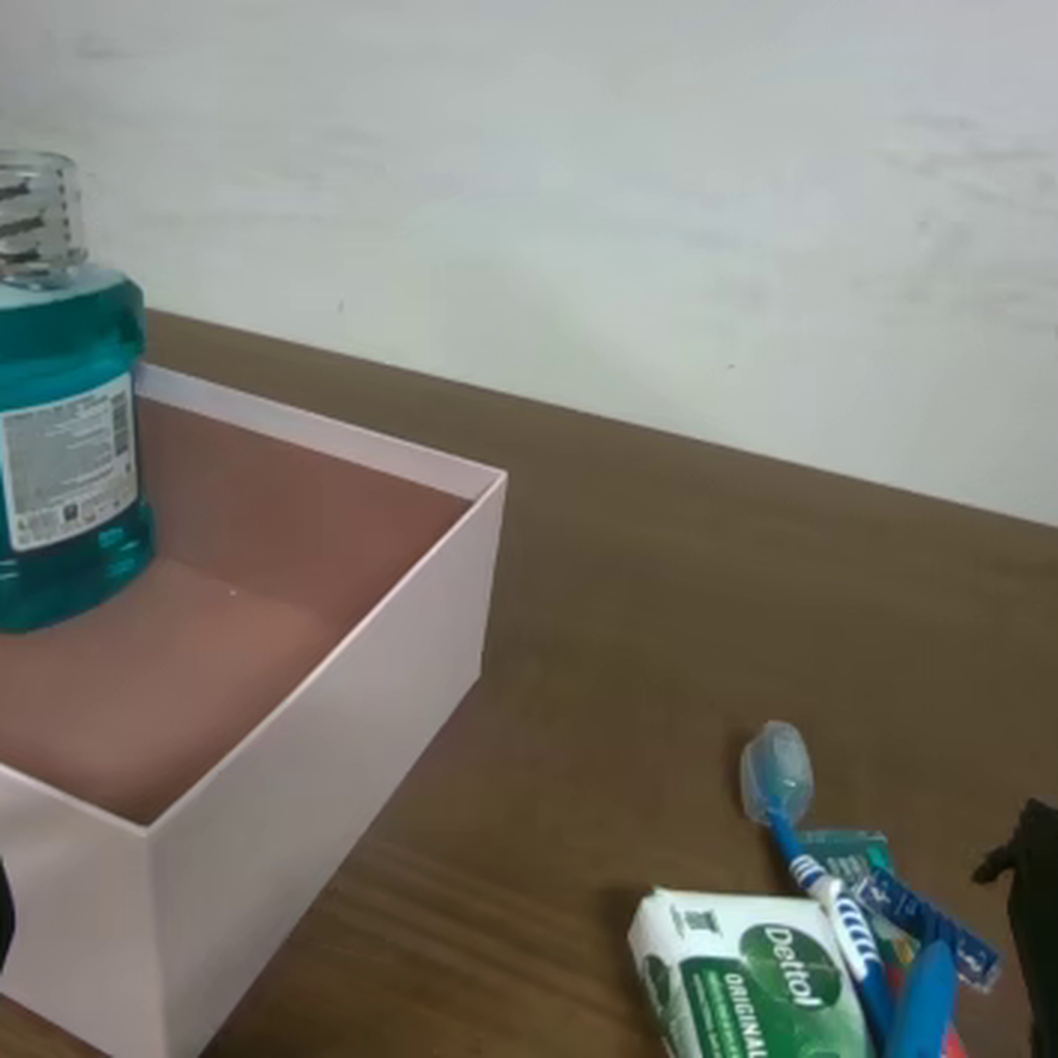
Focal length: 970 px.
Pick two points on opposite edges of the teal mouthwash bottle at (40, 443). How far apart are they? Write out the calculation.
Physical span ≈ 17.4 cm
Edge pixels: (26, 154), (49, 623)
Span in the image = √((49 - 26)² + (623 - 154)²) = 470 px
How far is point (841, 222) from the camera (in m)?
0.54
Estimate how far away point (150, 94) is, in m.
0.64
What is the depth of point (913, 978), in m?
0.24
